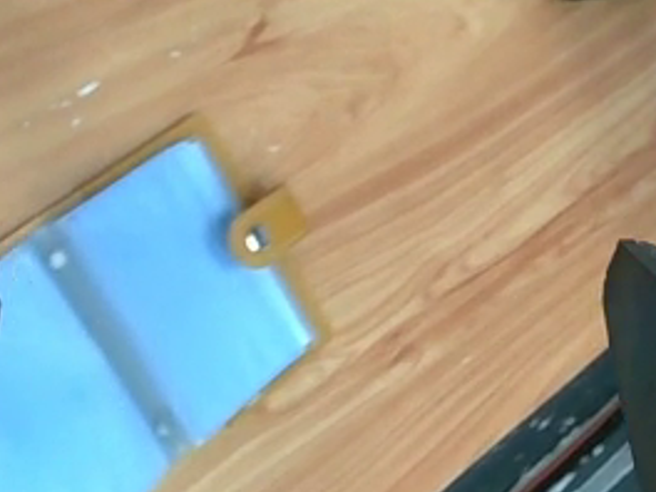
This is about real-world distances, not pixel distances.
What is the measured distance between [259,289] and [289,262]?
0.02 meters

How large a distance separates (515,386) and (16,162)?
24.4 centimetres

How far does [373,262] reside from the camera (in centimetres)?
45.1

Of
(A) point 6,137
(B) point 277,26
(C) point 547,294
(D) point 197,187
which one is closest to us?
(A) point 6,137

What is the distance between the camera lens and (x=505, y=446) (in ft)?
1.59

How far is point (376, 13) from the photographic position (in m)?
0.46

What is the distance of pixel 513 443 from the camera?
48.9cm

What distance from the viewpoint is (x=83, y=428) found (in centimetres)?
36.5

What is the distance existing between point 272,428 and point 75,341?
90 mm

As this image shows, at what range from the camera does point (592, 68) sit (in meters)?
0.53

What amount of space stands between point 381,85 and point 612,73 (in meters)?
0.15

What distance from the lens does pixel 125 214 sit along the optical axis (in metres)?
0.38

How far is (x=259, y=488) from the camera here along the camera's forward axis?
1.358 feet

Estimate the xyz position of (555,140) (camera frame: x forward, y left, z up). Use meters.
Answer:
(0.516, -0.109, 0.051)

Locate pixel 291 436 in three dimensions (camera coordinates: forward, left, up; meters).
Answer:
(0.424, 0.014, -0.072)

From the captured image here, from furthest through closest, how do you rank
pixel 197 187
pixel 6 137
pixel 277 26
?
pixel 277 26
pixel 197 187
pixel 6 137

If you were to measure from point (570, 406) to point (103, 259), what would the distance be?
0.805ft

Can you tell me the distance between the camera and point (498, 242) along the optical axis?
1.608 ft

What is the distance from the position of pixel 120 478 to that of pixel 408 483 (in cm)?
13.4

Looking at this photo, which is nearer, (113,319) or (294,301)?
(113,319)

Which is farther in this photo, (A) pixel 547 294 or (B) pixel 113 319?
(A) pixel 547 294

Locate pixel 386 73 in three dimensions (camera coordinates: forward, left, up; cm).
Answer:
(46.1, -2.5, 7.5)
